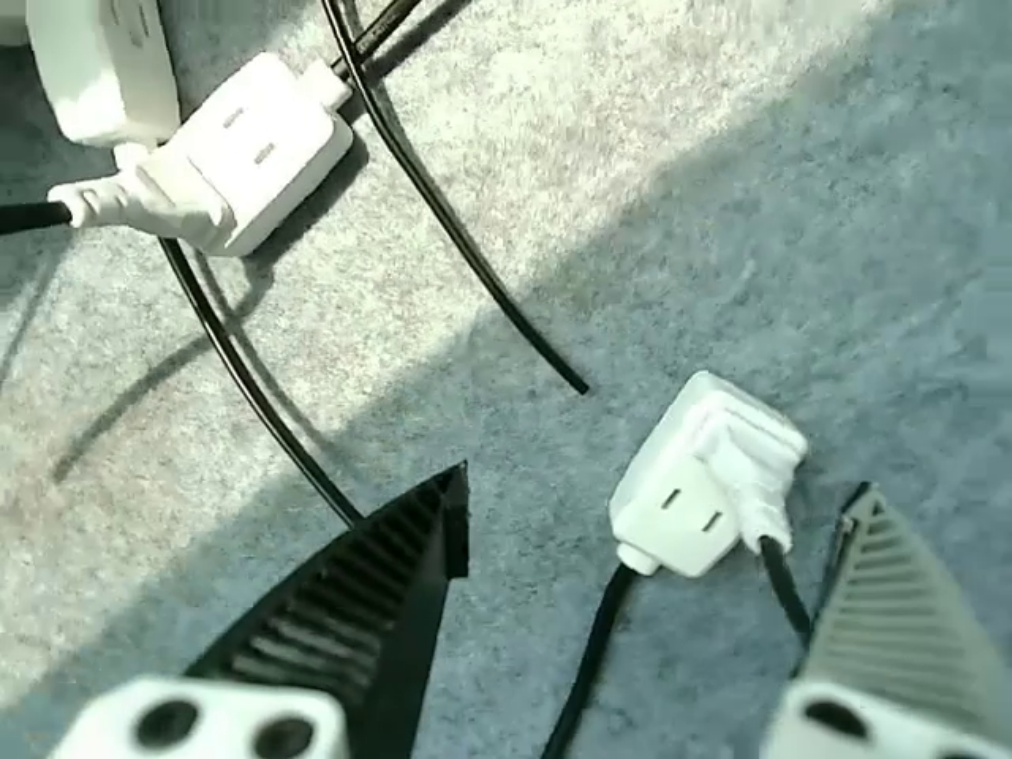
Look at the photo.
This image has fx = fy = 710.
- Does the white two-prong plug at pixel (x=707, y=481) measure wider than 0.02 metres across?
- Yes.
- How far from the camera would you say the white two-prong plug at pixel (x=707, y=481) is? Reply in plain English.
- About 0.186 metres from the camera.
